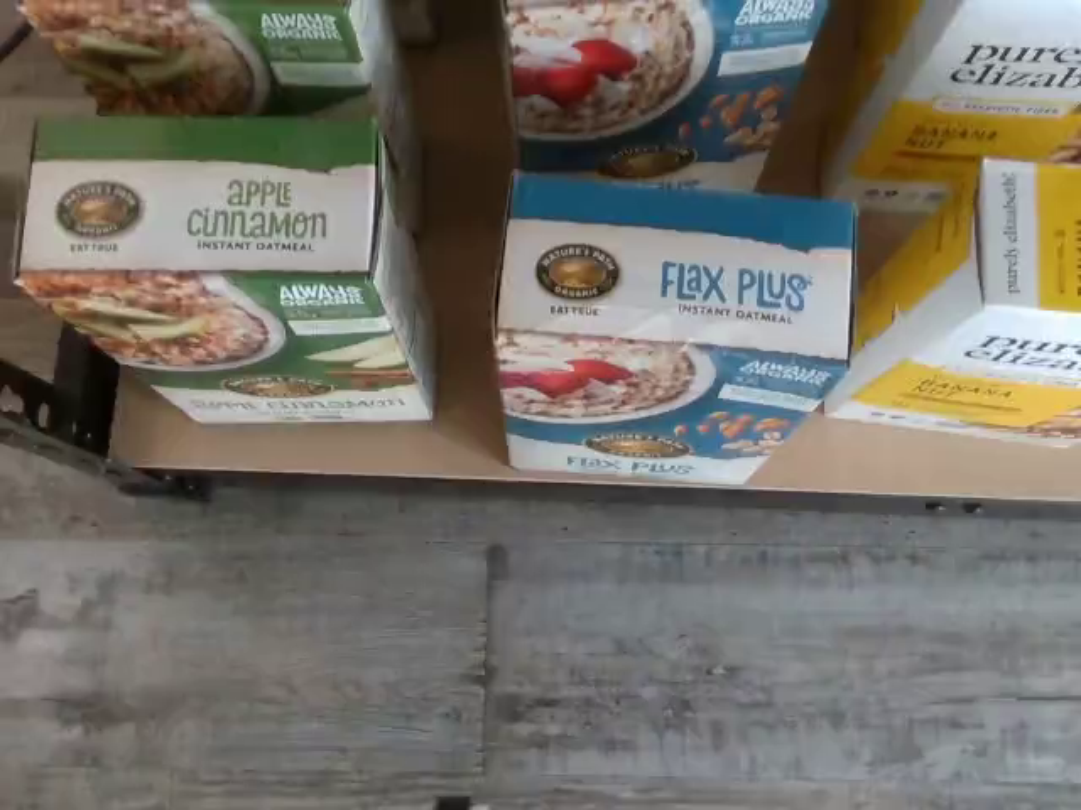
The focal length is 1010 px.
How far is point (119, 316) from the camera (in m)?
0.381
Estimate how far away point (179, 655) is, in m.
0.603
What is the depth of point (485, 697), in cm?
59.5
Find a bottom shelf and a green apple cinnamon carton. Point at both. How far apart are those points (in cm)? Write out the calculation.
Bottom shelf: at (465, 355), depth ≈ 55.5 cm
Green apple cinnamon carton: at (222, 272), depth ≈ 35.4 cm
Gap across the image ≈ 6.8 cm
Depth gap = 55.5 − 35.4 = 20.1 cm
Straight-line distance = √(gap across the image² + depth gap²) = √(6.8² + 20.1²) = 21.2 cm
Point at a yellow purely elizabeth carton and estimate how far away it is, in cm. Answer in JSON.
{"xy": [980, 304], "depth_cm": 35.9}
